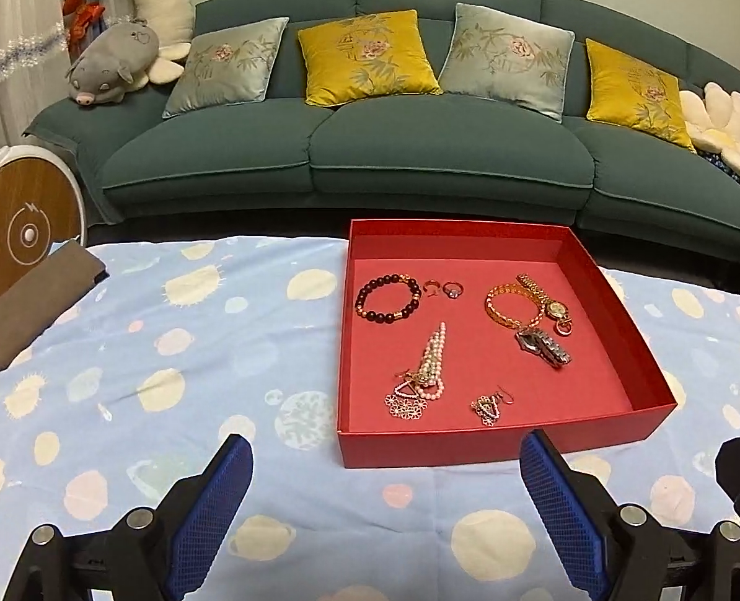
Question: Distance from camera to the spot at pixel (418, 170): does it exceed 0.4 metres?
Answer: Yes.

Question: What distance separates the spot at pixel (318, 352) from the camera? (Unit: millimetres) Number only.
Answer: 318

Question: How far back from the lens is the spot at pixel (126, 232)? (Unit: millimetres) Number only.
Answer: 1282

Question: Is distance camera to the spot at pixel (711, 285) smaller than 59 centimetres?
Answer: No.

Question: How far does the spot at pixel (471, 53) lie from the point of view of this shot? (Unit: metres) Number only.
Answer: 1.043

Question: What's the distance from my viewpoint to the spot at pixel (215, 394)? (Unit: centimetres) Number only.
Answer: 28.7

